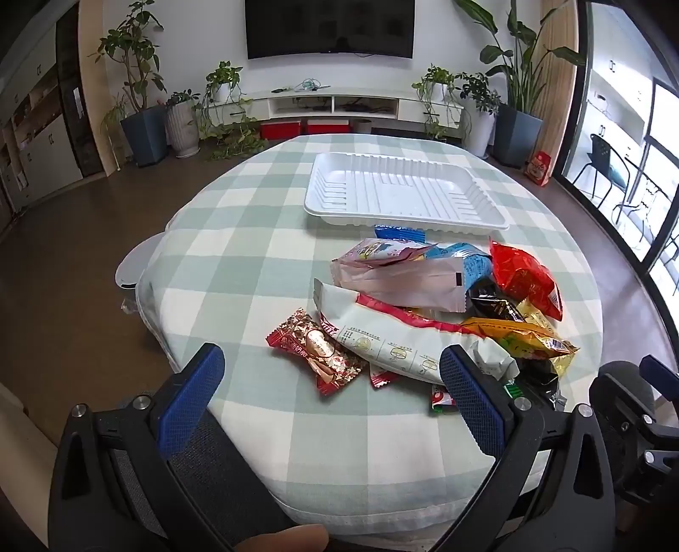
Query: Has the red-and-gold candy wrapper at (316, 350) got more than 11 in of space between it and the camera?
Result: No
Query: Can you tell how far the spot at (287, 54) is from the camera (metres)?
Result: Its depth is about 1.557 m.
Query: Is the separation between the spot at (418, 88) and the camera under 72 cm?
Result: No
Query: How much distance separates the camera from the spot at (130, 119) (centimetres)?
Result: It's roughly 145.5 cm from the lens.
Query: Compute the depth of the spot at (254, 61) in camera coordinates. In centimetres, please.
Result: I'd say 158.0 cm.
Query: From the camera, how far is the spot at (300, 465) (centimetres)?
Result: That's 14.8 cm.
